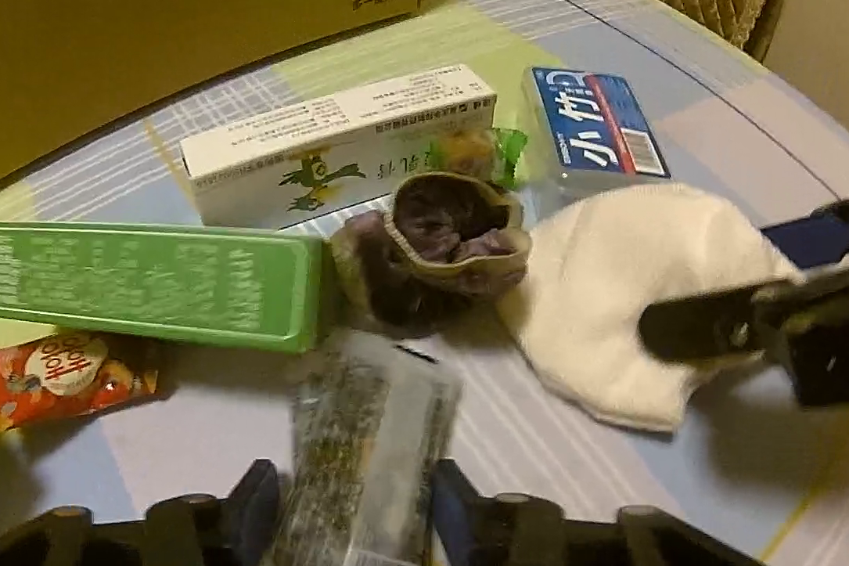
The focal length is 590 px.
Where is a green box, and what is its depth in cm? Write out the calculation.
Pixel: (191, 284)
Opposite edges: (141, 334), (151, 225)
Size in the image = √((151 - 141)² + (334 - 225)²) = 109 px
Actual size ≈ 2.9 cm
Depth = focal length · actual size / size in the image = 590 · 2.9 / 109 = 15.7 cm
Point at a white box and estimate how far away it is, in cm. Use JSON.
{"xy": [303, 160], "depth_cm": 20.8}
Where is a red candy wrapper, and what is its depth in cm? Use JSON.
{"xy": [60, 376], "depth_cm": 16.8}
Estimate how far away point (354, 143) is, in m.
0.211
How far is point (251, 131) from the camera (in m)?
0.206
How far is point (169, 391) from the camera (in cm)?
18.9
